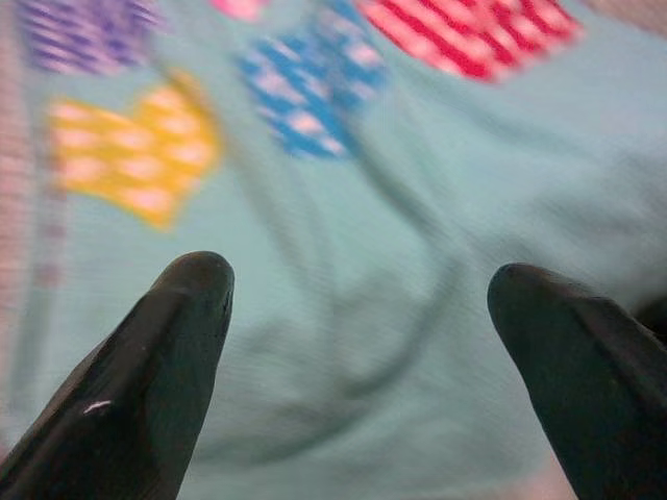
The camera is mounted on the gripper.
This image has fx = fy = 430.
Operator: Give the 3D distance separating the spot at pixel (x=591, y=261) and the spot at pixel (x=326, y=333).
Robot: 6.4 inches.
Operator: Please report the distance between the lens and the spot at pixel (x=591, y=261).
Robot: 9.7 inches.
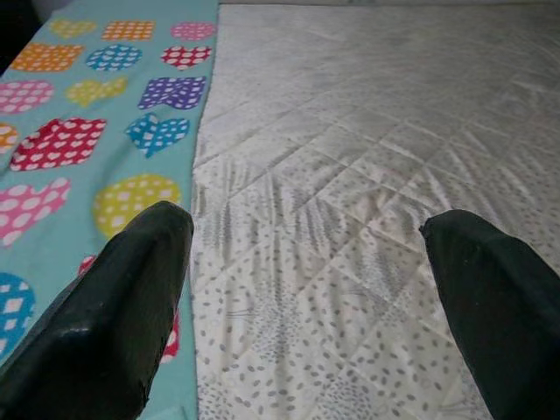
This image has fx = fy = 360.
Operator: Give the 3D distance separating the spot at pixel (x=184, y=403) and the spot at pixel (x=115, y=252).
Robot: 14.3 inches.
Operator: Please report the distance between the lens and the spot at pixel (x=340, y=401).
Robot: 14.9 inches.
